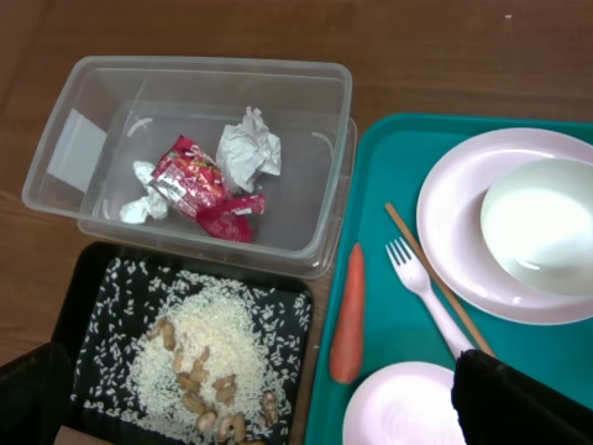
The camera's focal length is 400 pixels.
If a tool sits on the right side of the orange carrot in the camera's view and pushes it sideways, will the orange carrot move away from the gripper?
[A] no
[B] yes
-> A
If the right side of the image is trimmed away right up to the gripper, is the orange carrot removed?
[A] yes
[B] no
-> A
